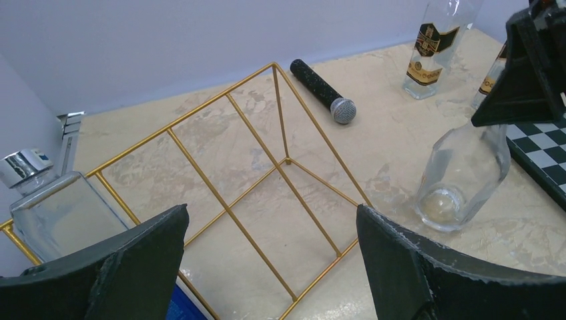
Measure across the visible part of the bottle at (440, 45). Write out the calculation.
Real size ≈ 7.9 cm
Edges: (418, 34), (454, 52)
Size in the image = √((454 - 418)² + (52 - 34)²) = 40 px
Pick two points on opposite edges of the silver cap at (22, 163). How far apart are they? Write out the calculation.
Real size ≈ 2.2 cm
Edges: (16, 152), (29, 177)
Size in the image = √((29 - 16)² + (177 - 152)²) = 28 px
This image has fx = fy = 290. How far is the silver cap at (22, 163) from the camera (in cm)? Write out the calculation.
Depth = focal length × real size / size in the image = 290 × 2.2 / 28 = 22.8 cm
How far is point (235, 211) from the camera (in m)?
0.484
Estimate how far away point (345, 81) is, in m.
0.703
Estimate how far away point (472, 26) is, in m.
0.881
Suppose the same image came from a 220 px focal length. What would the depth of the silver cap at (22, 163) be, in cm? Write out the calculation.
Depth = focal length × real size / size in the image = 220 × 2.2 / 28 = 17.3 cm
